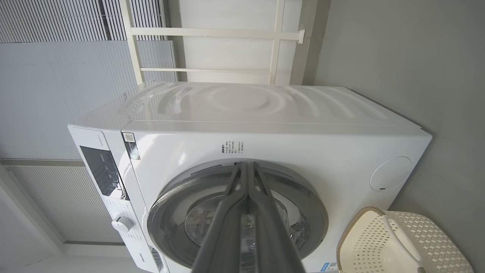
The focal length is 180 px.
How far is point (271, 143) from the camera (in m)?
0.377
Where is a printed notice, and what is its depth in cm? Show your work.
Pixel: (231, 147)
Endpoints: (221, 147), (244, 147)
Size in the image = 244 - 221 = 23 px
Actual size ≈ 4.7 cm
Depth = focal length * actual size / size in the image = 180 * 4.7 / 23 = 36.8 cm
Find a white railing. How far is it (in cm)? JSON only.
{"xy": [275, 35], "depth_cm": 96.6}
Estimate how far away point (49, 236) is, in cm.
180.9
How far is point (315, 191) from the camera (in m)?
0.398
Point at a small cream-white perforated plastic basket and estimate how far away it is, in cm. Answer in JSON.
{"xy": [379, 250], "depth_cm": 51.5}
